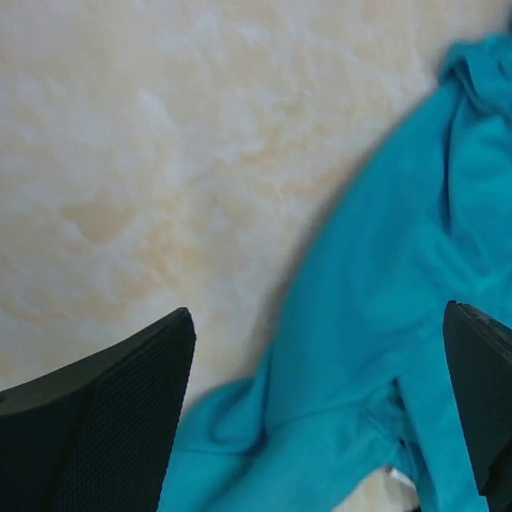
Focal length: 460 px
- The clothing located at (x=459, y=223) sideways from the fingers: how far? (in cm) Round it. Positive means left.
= -10
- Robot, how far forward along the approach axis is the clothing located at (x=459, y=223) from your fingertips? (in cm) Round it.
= 17
